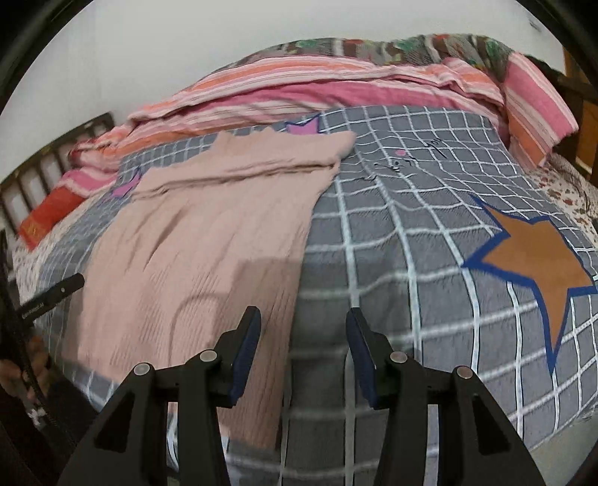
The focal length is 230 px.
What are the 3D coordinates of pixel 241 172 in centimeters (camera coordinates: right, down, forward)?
(-8.6, -11.4, 29.7)

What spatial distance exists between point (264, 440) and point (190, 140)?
60.1cm

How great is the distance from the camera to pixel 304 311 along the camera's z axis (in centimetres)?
14.0

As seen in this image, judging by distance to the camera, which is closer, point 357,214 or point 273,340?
point 273,340

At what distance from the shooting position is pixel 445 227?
161 millimetres

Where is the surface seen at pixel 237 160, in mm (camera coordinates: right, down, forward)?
(-101, -144, 323)

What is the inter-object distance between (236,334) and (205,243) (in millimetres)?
126

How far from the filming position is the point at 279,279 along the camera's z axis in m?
0.15

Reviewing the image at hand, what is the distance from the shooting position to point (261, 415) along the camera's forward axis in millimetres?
104

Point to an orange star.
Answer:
[534, 258]

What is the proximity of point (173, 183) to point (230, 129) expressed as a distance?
0.26 meters

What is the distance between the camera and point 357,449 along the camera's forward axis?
0.281 ft

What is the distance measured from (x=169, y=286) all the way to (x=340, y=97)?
465 millimetres

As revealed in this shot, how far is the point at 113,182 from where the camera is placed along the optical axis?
20.95 inches

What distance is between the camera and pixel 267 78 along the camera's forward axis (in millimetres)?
408

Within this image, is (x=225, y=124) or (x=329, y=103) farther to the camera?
(x=225, y=124)

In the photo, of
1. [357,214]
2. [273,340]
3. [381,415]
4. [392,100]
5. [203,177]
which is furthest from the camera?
[392,100]

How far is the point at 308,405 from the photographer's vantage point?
0.11 metres
